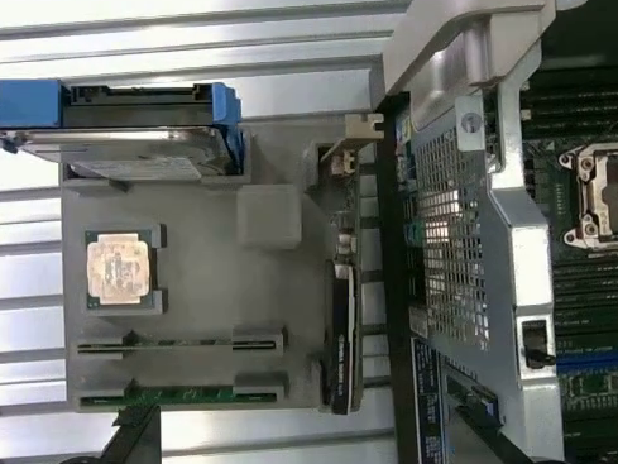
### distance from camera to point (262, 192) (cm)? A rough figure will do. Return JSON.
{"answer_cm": 23}

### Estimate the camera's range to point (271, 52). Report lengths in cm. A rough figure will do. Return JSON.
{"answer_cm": 37}

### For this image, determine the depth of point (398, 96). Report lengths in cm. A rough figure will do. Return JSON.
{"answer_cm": 33}

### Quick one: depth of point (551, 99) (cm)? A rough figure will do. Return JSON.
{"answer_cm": 37}

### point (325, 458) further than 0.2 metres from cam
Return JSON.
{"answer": true}

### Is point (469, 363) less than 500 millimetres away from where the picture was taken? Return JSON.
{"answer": true}

